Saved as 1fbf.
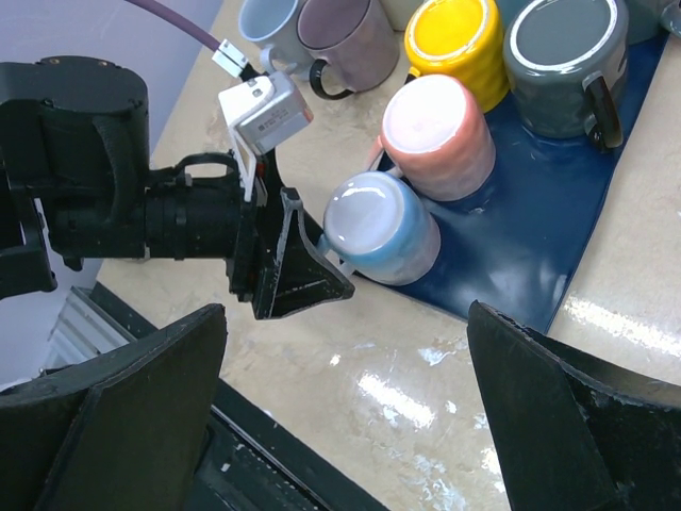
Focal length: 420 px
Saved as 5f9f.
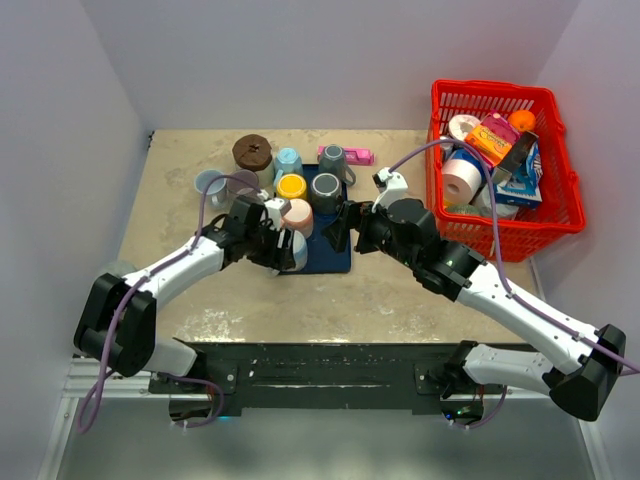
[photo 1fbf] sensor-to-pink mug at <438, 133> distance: 332 mm.
